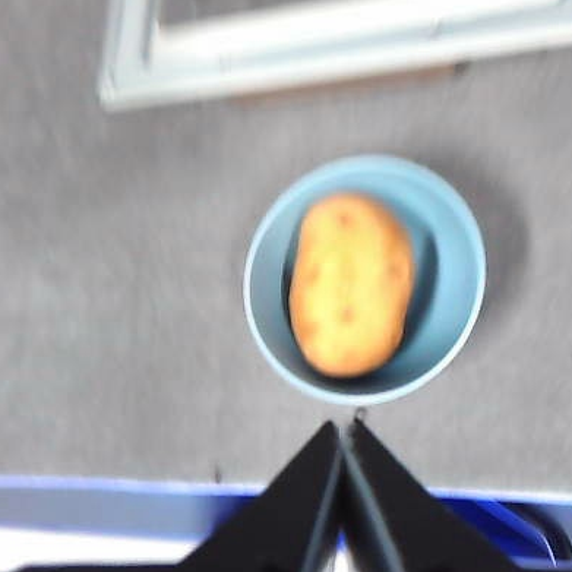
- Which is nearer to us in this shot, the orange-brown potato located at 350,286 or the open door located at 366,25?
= orange-brown potato
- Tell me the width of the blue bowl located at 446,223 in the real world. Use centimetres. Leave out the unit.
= 12.0
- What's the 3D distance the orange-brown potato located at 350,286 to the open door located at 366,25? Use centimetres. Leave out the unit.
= 16.5
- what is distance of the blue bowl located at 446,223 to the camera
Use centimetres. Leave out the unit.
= 32.8
